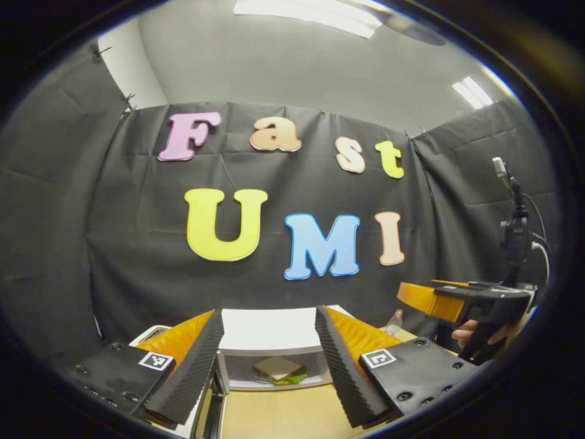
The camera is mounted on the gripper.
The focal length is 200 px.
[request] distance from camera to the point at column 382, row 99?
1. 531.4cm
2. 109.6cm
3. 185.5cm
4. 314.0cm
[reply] 3
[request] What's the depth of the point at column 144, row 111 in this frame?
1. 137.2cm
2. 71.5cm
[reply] 2
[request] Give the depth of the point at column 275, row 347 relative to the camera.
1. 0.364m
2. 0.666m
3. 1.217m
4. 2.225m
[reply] 1
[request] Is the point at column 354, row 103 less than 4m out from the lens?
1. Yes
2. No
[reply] 1
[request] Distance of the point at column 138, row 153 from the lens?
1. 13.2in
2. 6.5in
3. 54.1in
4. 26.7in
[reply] 4
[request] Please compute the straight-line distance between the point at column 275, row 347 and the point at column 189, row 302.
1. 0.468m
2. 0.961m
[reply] 1
